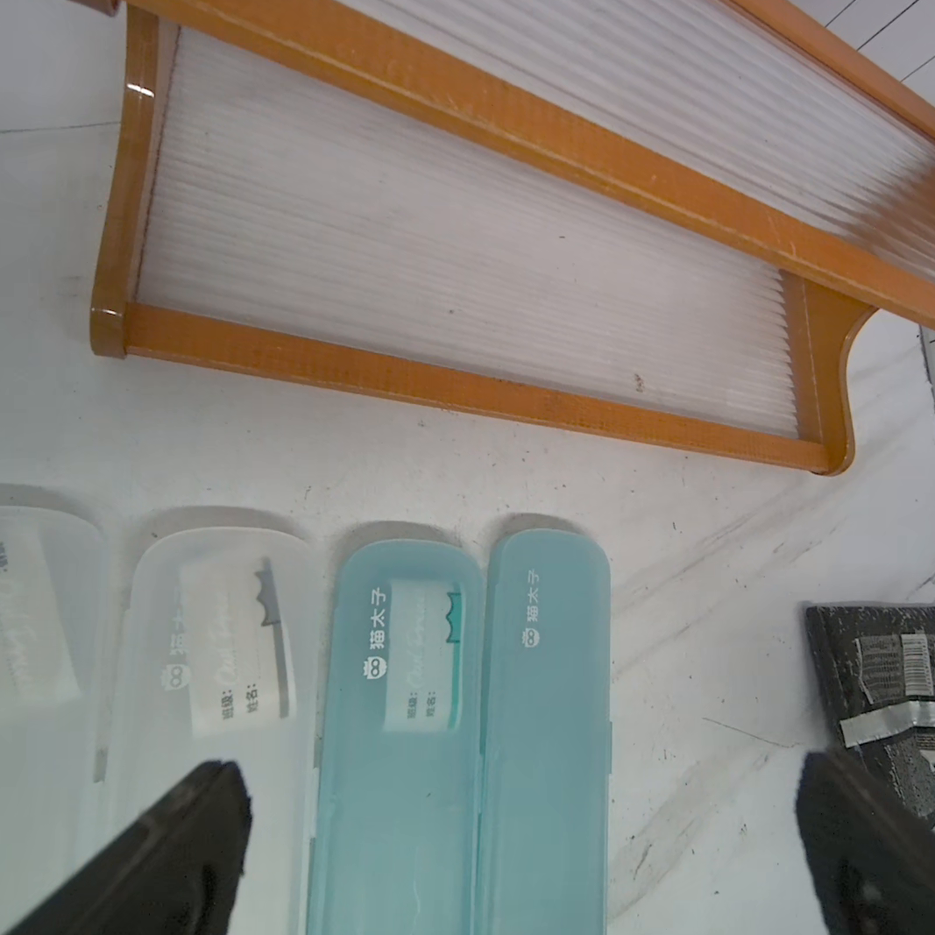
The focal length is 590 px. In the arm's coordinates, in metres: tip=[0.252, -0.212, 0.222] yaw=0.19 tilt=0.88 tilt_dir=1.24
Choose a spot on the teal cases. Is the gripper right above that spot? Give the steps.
Teal cases: pixel (544, 737)
Spot straight below the gripper: (265, 674)
Error right in the picture ≈ 0.142 m
Error up in the picture ≈ -0.035 m
Picture right, in the arm's axes = (cos(yaw), sin(yaw)) = (cos(0.19), sin(0.19)) = (0.982, 0.189)
Picture up, in the arm's axes = (-sin(yaw), cos(yaw)) = (-0.189, 0.982)
Move = error right · picture right + error up · picture up = 0.142 · (0.982, 0.189) + (-0.035) · (-0.189, 0.982) = (0.146, -0.008) m
Target = tip + move = (0.252, -0.212) + (0.146, -0.008) = (0.398, -0.220) m
Distance to move = √(0.146² + (-0.008)²) = 0.146 m
Lined up (within 0.02 m)? 0.146 ≥ 0.02, so no
